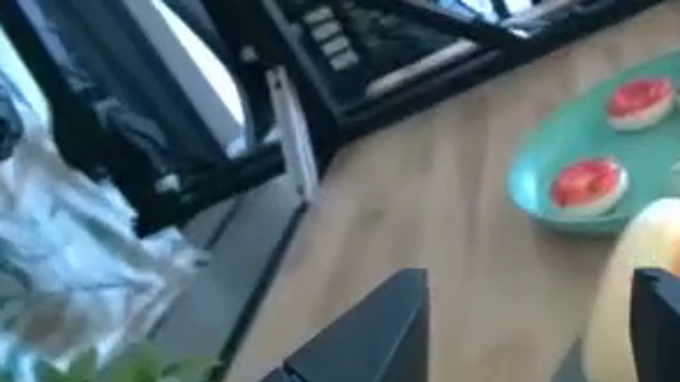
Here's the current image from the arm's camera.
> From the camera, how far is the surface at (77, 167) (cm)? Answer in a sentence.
The surface at (77, 167) lies at roughly 92 centimeters from the camera.
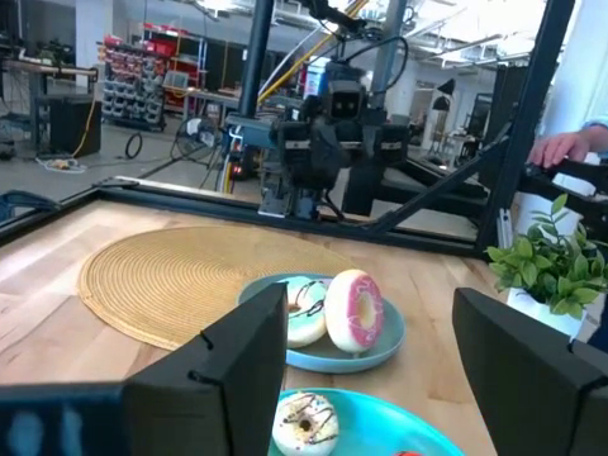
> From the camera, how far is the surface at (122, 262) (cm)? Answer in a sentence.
The surface at (122, 262) lies at roughly 54 centimeters from the camera.
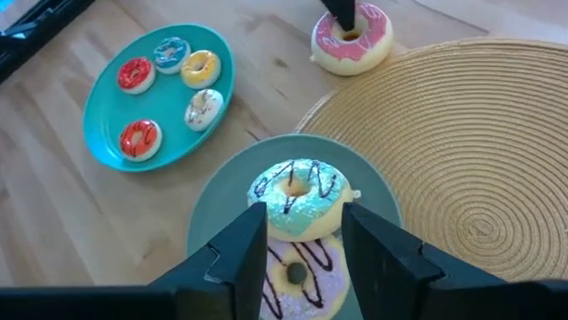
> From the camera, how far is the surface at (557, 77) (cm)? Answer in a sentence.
The surface at (557, 77) lies at roughly 29 centimeters from the camera.
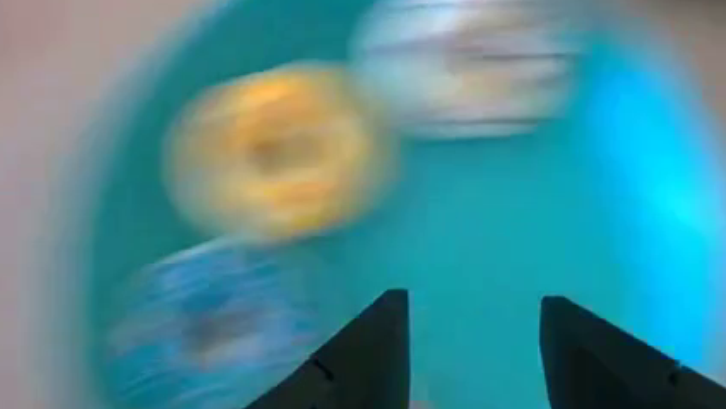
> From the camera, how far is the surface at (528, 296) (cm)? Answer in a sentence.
The surface at (528, 296) lies at roughly 21 centimeters from the camera.
